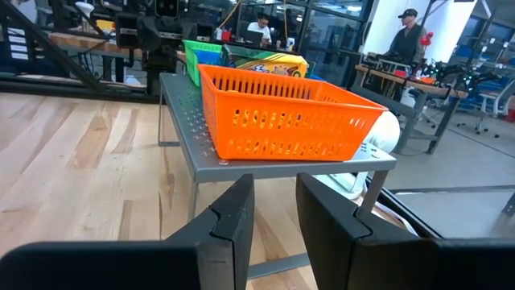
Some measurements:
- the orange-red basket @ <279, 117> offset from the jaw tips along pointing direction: 0.10 m
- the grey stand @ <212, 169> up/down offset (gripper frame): down 0.03 m
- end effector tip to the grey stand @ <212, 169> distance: 0.10 m
